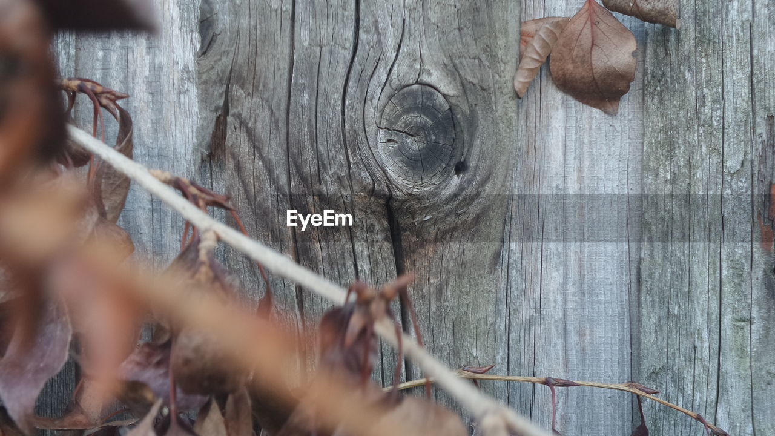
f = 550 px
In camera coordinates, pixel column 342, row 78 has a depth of 177 millimetres.
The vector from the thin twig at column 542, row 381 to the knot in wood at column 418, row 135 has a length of 85 millimetres.
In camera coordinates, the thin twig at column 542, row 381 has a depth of 170 millimetres.
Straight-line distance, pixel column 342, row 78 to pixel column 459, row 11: 43 millimetres.
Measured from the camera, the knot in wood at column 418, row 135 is 173 millimetres away.
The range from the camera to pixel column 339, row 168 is 178 millimetres.
